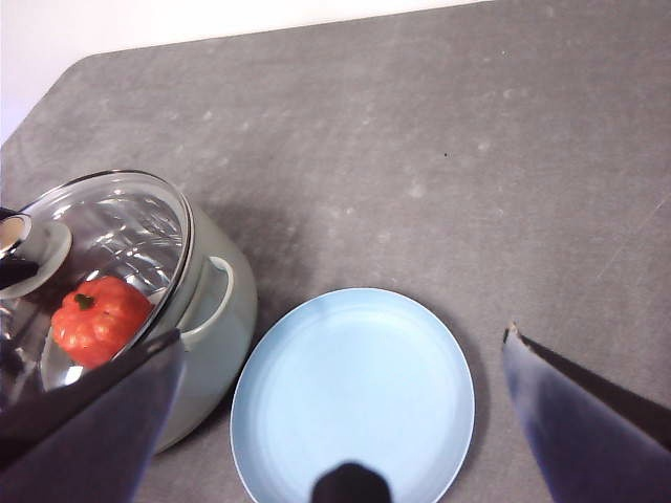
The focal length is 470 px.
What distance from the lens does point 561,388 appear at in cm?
10.2

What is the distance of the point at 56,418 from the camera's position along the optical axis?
81mm

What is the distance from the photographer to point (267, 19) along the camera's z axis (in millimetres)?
768

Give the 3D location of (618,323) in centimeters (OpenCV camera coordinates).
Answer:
(21.3, 5.7, 37.0)

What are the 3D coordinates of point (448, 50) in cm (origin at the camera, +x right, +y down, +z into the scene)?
(13.5, -25.8, 61.5)

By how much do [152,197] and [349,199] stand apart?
0.665 ft

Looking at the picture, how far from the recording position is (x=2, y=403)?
416 mm

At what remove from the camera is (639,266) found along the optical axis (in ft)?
1.277

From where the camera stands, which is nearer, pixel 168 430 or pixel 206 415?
pixel 168 430

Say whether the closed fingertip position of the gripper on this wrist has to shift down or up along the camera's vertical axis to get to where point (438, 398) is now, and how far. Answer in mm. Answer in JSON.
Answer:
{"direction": "down", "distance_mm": 92}

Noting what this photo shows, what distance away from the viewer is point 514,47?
0.579 metres

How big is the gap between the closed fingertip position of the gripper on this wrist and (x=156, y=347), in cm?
4.9

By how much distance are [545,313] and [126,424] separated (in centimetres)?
36.0

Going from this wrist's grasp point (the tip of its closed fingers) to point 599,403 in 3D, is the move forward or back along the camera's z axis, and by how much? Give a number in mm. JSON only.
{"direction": "back", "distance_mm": 43}

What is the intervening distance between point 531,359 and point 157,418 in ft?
0.296

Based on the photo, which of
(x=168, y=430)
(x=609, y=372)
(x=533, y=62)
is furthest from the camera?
(x=533, y=62)

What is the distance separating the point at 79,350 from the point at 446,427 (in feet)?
0.984

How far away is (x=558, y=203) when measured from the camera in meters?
0.443

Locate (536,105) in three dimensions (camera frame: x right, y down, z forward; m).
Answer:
(0.209, -0.158, 0.517)

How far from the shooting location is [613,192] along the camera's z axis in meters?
0.433

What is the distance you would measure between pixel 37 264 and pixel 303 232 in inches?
9.84

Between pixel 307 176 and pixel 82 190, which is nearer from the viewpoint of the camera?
pixel 82 190

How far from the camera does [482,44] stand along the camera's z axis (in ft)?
1.972

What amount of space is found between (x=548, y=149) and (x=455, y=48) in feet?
0.708

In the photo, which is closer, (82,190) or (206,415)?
(206,415)

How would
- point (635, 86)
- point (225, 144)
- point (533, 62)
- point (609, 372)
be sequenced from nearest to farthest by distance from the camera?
point (609, 372)
point (635, 86)
point (533, 62)
point (225, 144)

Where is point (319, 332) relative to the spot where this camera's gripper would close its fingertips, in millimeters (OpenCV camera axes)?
(-23, 51, 302)
